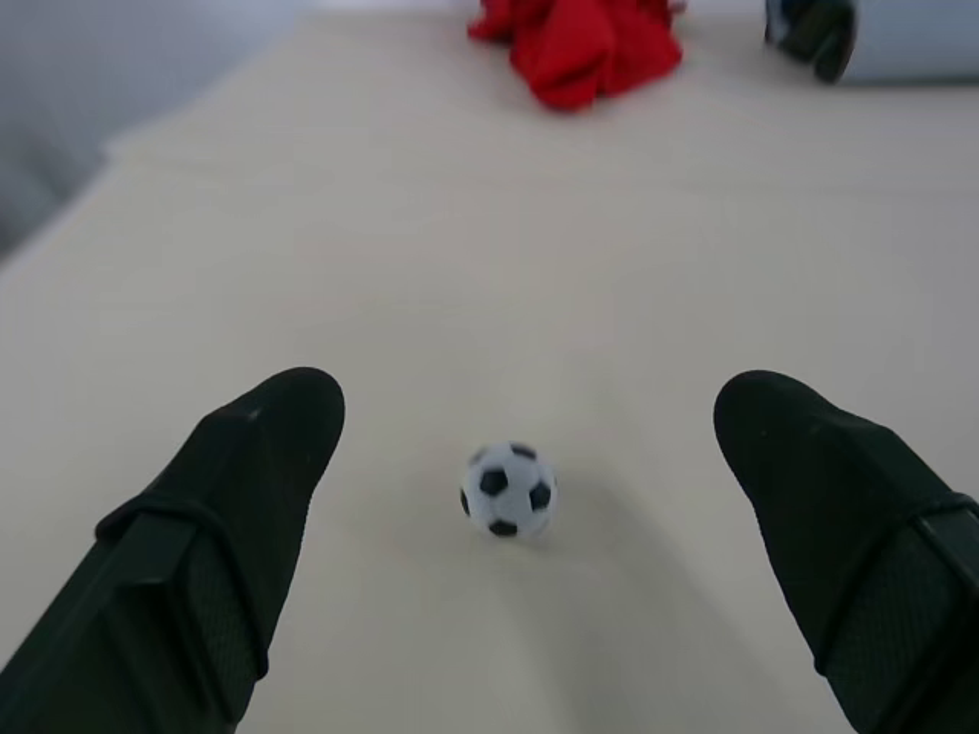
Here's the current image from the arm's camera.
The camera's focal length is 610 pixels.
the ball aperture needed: 2.3 centimeters.
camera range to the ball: 14.7 centimeters.
